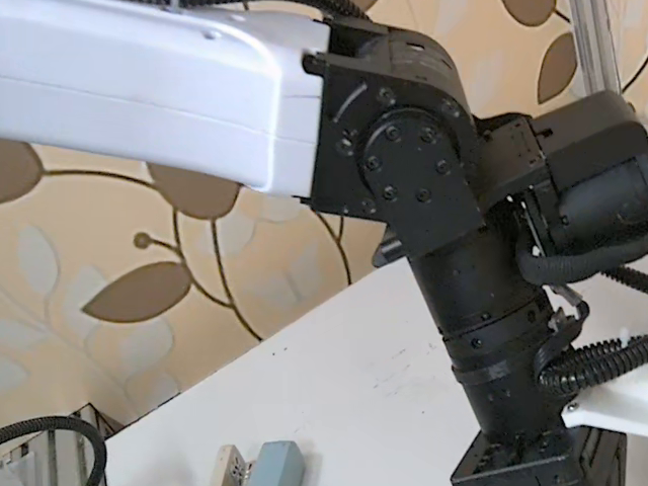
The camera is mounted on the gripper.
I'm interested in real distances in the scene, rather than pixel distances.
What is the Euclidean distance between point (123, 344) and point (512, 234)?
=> 58.5 cm
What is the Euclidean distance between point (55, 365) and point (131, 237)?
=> 15.3 cm
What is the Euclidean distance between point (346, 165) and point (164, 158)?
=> 7.1 cm
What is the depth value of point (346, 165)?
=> 27.5 cm
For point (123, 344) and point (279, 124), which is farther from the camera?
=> Point (123, 344)
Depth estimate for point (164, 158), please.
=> 28.5 cm
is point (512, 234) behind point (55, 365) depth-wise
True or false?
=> False
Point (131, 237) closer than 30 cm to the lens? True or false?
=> False
